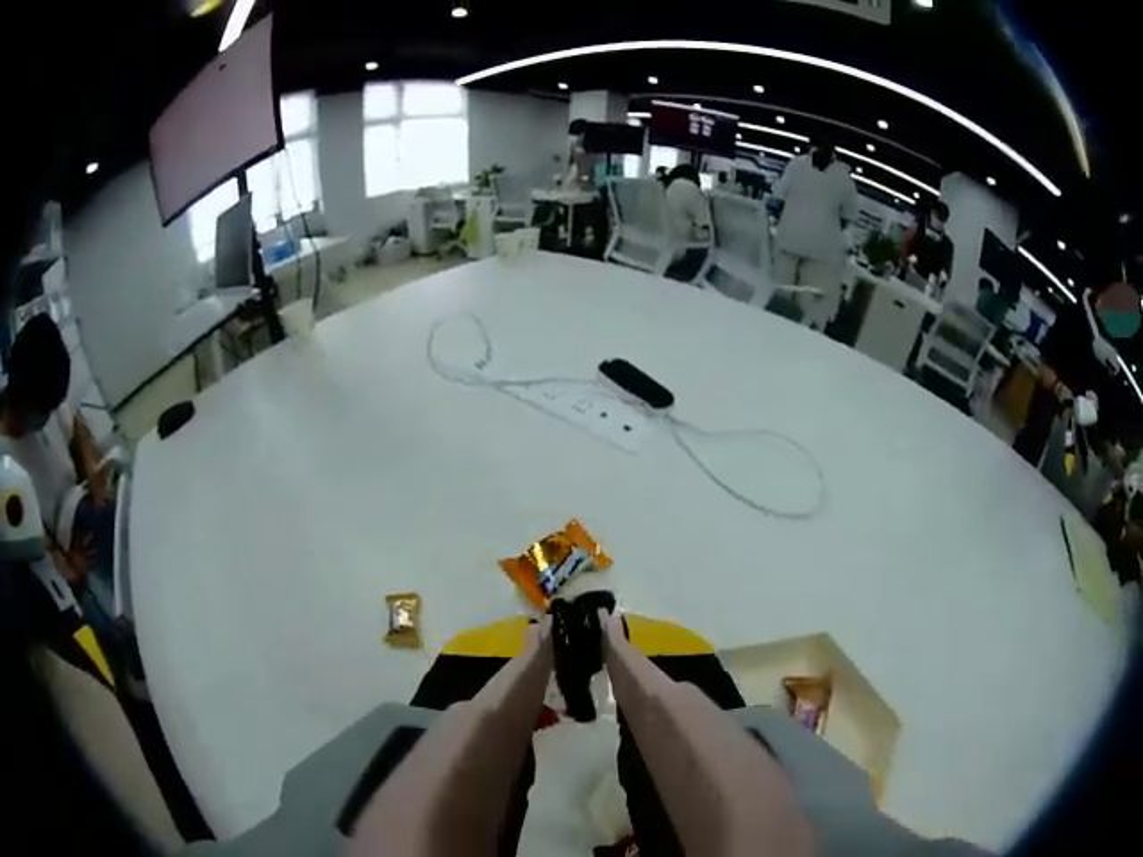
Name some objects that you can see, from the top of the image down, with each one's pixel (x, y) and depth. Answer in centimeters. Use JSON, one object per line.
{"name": "large monitor", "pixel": [597, 138], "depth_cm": 283.8}
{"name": "white office chair", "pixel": [513, 195], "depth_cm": 309.8}
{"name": "white office chair", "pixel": [640, 240], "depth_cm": 183.9}
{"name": "white office chair", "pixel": [738, 265], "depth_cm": 145.8}
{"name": "white power strip", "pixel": [599, 413], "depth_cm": 43.5}
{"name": "orange candy wrapper", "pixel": [549, 563], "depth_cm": 14.1}
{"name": "brown wrapped candy", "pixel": [402, 625], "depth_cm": 23.1}
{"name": "brown wrapped candy", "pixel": [808, 697], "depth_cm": 17.9}

